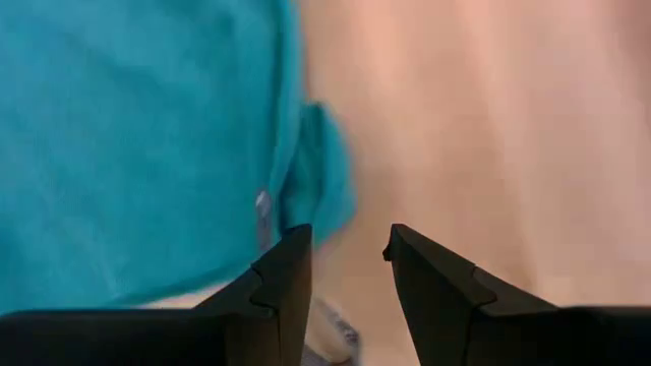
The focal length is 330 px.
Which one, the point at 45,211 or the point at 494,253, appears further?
the point at 45,211

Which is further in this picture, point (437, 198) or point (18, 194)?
point (18, 194)

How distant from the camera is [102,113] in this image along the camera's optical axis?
193 millimetres

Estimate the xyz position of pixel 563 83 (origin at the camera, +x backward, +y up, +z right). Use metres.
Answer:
(-0.146, 0.045, 0.107)

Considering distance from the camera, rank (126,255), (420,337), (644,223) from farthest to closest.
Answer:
(126,255), (644,223), (420,337)

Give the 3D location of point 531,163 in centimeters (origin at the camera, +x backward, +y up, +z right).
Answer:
(-14.8, 1.0, 9.3)

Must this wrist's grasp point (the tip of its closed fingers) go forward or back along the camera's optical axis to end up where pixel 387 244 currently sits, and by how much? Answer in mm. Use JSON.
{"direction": "forward", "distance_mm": 51}

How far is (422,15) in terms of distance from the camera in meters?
0.16

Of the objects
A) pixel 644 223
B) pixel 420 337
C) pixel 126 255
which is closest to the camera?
pixel 420 337

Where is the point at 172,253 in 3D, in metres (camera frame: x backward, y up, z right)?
(-0.180, -0.038, -0.083)

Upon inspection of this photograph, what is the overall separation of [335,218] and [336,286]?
3.5cm

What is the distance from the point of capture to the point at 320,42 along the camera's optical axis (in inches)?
6.63

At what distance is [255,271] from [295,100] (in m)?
0.10

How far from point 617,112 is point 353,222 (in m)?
0.13

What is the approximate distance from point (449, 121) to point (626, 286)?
10.4 cm

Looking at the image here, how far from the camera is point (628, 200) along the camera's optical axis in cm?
14.2

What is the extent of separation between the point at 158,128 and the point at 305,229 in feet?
0.43

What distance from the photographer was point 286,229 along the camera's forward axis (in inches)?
6.14

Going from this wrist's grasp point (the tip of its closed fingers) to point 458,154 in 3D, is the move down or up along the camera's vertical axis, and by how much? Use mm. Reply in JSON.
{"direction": "up", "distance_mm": 33}

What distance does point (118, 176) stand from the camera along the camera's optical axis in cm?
18.9

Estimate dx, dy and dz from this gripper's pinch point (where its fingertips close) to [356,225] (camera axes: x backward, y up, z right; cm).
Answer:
(-5.4, -0.2, 0.5)

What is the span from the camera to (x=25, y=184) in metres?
0.20

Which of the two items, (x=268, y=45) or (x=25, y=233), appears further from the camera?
(x=25, y=233)

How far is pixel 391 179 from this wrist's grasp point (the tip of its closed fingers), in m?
0.06

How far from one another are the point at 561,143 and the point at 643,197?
40 millimetres

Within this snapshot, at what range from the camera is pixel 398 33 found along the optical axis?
160 millimetres

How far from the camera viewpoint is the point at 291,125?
0.15 meters
